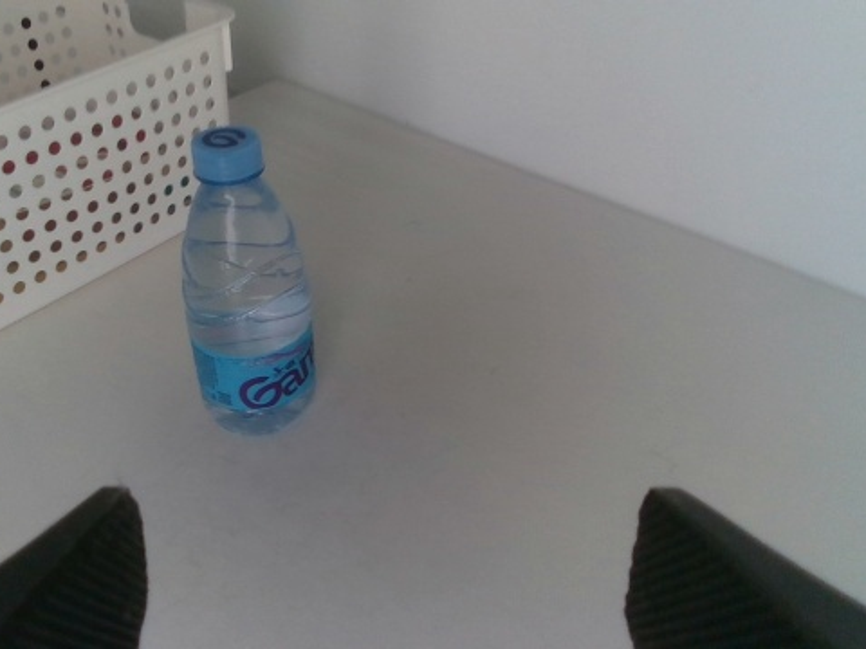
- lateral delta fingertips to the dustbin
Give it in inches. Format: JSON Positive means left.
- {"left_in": 8.0}
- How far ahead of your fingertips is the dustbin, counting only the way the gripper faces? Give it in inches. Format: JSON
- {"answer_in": 14.8}
